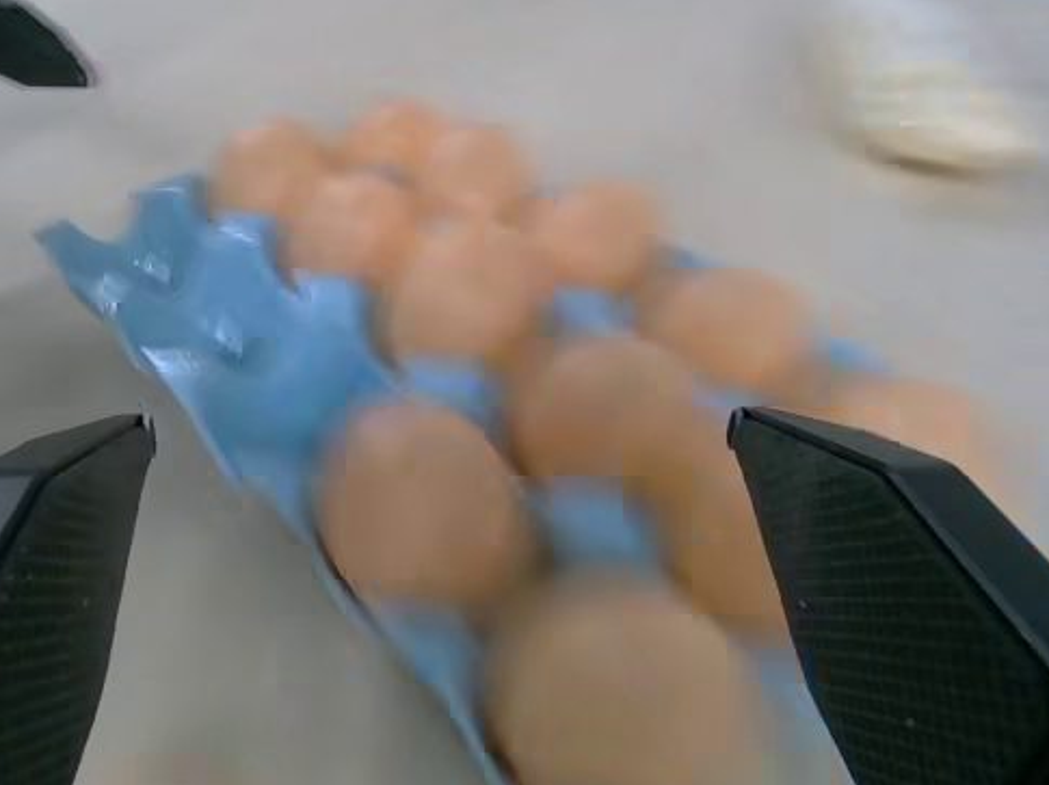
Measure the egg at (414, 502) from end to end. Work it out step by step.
Physical size ≈ 4.2 cm
Opposite edges: (319, 486), (528, 523)
Apparent size = √((528 − 319)² + (523 − 486)²) = 212 px
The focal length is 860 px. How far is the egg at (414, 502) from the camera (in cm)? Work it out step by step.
Depth = focal length × physical size ÷ apparent size = 860 × 4.2 ÷ 212 = 17.0 cm
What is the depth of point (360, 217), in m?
0.25
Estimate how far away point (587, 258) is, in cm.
23.9
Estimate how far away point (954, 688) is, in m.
0.06
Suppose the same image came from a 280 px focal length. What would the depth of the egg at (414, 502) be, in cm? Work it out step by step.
Depth = focal length × physical size ÷ apparent size = 280 × 4.2 ÷ 212 = 5.5 cm
